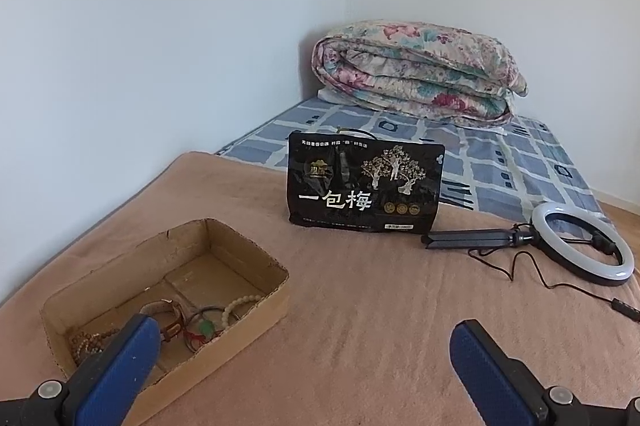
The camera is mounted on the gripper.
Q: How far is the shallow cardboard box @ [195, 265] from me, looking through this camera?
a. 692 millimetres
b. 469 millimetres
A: b
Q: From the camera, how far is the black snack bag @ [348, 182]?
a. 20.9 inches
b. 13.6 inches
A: a
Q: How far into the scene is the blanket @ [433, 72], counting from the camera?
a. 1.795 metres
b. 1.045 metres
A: b
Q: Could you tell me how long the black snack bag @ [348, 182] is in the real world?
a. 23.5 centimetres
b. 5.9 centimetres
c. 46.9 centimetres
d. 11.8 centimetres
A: a
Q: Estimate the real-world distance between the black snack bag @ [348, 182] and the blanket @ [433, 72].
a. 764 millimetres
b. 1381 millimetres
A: a
